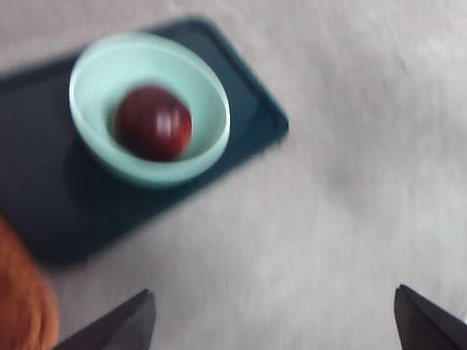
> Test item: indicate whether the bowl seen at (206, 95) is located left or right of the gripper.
Left.
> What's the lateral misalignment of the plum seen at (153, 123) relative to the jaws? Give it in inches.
Left by 3.8 in.
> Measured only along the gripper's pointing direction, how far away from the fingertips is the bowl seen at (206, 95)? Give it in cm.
Around 28.7 cm.
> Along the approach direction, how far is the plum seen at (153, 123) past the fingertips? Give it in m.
Around 0.227 m.
